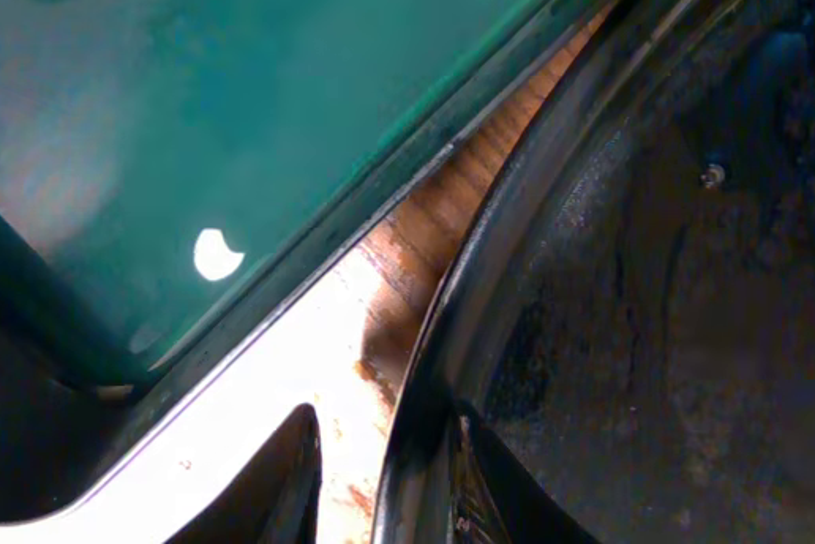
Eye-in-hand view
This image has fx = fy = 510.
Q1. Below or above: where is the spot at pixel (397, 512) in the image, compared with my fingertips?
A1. below

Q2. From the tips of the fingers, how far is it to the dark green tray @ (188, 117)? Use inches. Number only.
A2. 2.9

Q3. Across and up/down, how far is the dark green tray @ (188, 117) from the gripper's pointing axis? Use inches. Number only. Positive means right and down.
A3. -1.5, -2.1

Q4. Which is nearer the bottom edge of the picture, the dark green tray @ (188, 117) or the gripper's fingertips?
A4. the gripper's fingertips

